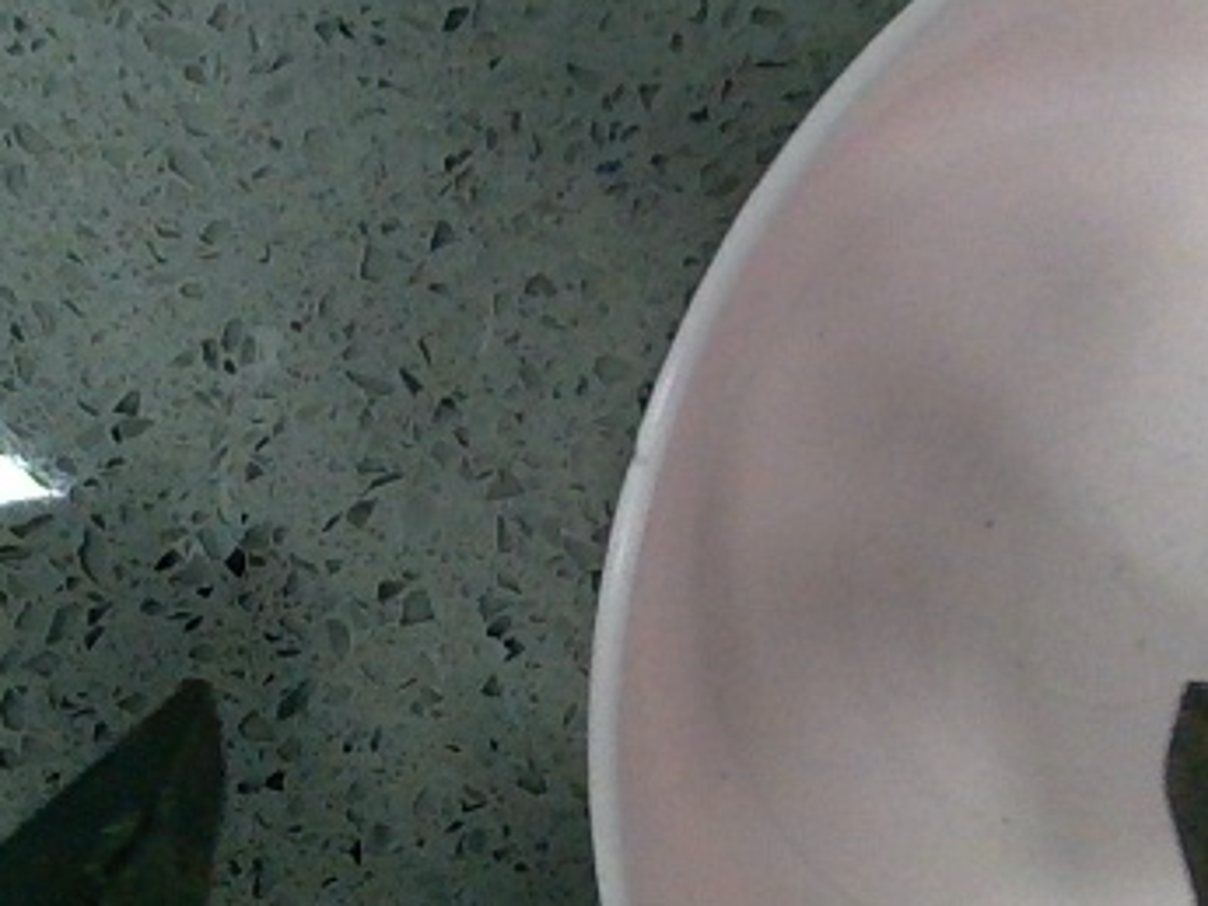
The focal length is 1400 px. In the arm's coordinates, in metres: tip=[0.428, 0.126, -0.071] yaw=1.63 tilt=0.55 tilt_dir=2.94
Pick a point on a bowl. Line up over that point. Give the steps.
Bowl: pixel (1195, 309)
Going straight down, the gripper lands at: (598, 657)
Offset right in the image ≈ 0.056 m
Offset up in the image ≈ 0.033 m
Image right, in the arm's axes = (cos(yaw), sin(yaw)) = (cos(1.63), sin(1.63)) = (-0.059, 0.998)
Image up, in the arm's axes = (-sin(yaw), cos(yaw)) = (-0.998, -0.059)
Move = offset right · image right + offset up · image up = 0.056 · (-0.059, 0.998) + 0.033 · (-0.998, -0.059) = (-0.036, 0.054) m
Target = tip + move = (0.428, 0.126) + (-0.036, 0.054) = (0.392, 0.180) m
Length of the move = √((-0.036)² + 0.054²) = 0.065 m
Already lined up (within 0.02 m)? 0.065 ≥ 0.02, so no
